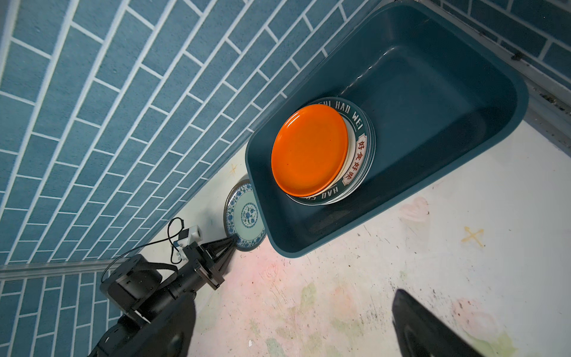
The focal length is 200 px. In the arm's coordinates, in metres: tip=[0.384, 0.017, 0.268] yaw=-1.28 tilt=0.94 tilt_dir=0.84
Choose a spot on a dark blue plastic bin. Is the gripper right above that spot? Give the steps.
Dark blue plastic bin: pixel (441, 95)
Going straight down, the gripper lands at: (391, 267)
Error right in the image ≈ 0.102 m
Error up in the image ≈ 0.224 m
Image right, in the arm's axes = (cos(yaw), sin(yaw)) = (cos(-1.28), sin(-1.28)) = (0.287, -0.958)
Image up, in the arm's axes = (-sin(yaw), cos(yaw)) = (0.958, 0.287)
Move = error right × image right + error up × image up = 0.102 × (0.287, -0.958) + 0.224 × (0.958, 0.287) = (0.244, -0.033) m
Goal = tip + move = (0.384, 0.017) + (0.244, -0.033) = (0.628, -0.016) m
Length of the move = √(0.244² + (-0.033)²) = 0.246 m
Lined up (within 0.02 m)? 0.246 ≥ 0.02, so no
